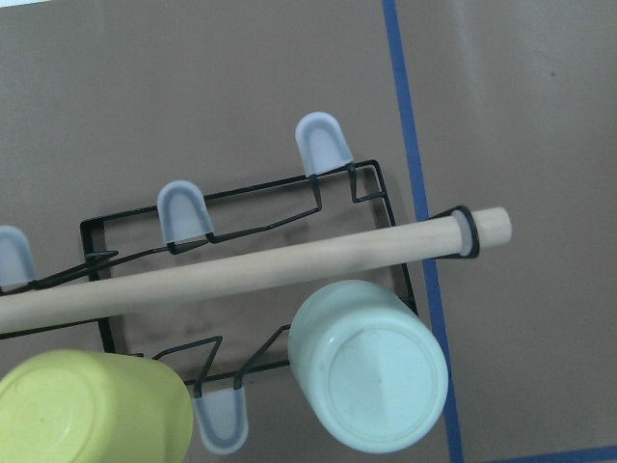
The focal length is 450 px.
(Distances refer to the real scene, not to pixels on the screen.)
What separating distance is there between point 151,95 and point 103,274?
0.478 feet

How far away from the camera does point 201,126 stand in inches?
13.89

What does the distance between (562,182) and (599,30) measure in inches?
5.01

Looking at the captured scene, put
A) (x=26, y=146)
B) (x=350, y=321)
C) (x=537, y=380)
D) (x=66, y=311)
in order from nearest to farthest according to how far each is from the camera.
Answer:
(x=66, y=311), (x=350, y=321), (x=537, y=380), (x=26, y=146)

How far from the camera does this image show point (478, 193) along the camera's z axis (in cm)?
34.4

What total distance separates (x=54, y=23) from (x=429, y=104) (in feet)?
1.02

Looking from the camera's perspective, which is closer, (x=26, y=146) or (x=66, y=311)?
(x=66, y=311)

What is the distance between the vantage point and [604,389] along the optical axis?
0.33 metres

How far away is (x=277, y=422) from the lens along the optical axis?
0.33 meters

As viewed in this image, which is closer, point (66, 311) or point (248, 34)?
point (66, 311)

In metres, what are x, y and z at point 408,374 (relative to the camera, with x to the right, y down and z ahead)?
(0.040, 0.057, 0.180)

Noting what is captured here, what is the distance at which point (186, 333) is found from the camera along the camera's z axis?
33.8 cm

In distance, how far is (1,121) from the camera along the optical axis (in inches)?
14.03

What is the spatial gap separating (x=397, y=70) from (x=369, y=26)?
0.140 ft

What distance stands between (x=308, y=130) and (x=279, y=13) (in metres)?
0.22

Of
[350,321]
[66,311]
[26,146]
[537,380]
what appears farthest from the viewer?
[26,146]

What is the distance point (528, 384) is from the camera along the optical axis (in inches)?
13.08

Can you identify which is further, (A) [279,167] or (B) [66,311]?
(A) [279,167]

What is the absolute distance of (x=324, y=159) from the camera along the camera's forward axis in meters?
0.18

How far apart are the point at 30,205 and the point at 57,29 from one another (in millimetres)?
145

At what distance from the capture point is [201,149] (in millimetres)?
351

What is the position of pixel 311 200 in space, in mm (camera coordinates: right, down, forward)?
(3, -26, 345)

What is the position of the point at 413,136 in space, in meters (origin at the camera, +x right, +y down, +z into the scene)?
(0.081, -0.075, 0.349)
